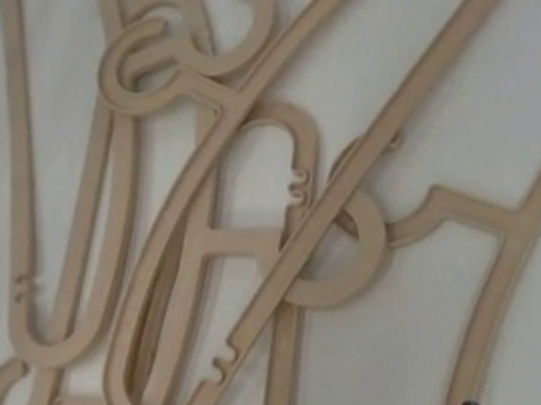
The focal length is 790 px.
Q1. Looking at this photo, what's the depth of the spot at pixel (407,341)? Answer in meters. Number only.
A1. 0.440

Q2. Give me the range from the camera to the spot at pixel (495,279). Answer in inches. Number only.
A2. 17.1

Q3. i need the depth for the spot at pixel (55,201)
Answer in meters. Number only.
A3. 0.573

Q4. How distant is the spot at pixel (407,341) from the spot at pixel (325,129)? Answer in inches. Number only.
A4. 6.0

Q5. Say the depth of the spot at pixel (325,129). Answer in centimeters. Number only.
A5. 51.6

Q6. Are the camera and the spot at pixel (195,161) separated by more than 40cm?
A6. yep

